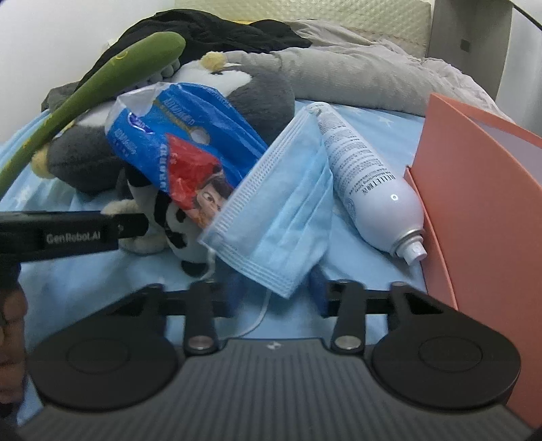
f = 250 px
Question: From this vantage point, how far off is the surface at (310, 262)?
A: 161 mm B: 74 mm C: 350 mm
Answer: A: 161 mm

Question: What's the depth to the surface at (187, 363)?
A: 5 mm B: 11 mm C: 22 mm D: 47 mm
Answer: D: 47 mm

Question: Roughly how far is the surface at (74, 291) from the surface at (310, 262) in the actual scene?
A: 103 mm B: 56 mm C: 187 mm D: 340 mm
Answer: C: 187 mm

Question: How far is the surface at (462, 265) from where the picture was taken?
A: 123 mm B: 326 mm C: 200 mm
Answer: A: 123 mm

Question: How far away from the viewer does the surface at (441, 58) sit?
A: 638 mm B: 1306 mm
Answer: B: 1306 mm

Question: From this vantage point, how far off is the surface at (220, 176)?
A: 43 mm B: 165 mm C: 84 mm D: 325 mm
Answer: B: 165 mm

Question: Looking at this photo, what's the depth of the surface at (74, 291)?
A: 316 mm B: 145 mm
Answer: B: 145 mm

